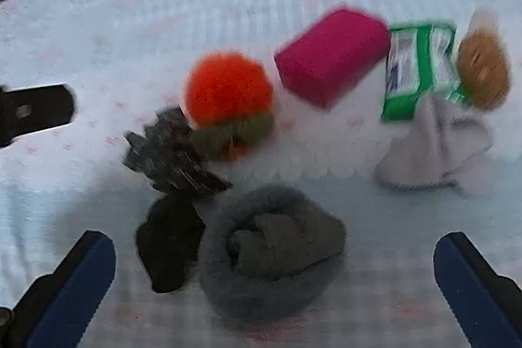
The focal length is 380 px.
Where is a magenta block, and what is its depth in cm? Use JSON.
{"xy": [332, 63], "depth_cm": 30.3}
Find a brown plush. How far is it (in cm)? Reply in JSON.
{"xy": [485, 72], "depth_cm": 26.8}
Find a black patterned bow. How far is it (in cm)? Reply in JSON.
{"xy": [173, 161], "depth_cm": 28.9}
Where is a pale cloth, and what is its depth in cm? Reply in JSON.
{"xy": [442, 152], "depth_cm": 26.6}
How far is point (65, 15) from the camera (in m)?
0.53
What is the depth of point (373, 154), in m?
0.28
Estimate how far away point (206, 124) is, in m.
0.29
